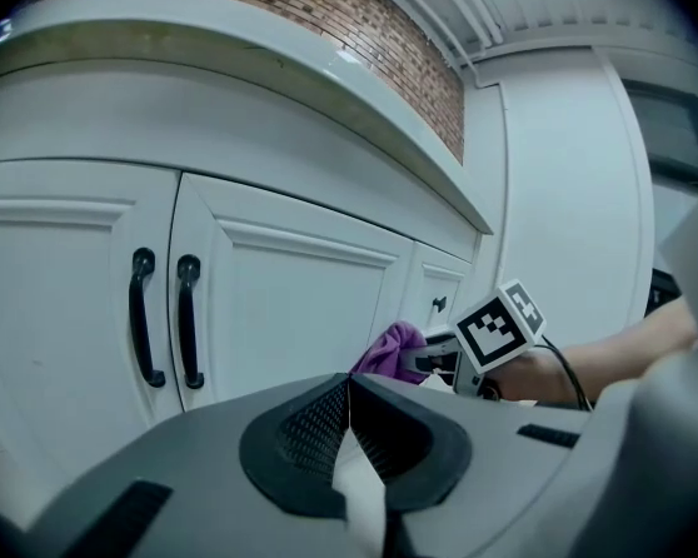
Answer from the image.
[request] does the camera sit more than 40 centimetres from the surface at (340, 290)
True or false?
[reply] False.
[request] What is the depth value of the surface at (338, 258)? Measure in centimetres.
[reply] Around 21 centimetres.
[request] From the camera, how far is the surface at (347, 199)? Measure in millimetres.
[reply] Estimated at 194 millimetres.
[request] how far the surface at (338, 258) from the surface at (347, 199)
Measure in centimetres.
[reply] That's roughly 6 centimetres.
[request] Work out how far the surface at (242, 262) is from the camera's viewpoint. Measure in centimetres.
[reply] 15 centimetres, roughly.
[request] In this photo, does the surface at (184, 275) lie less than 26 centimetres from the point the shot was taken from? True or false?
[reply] True.
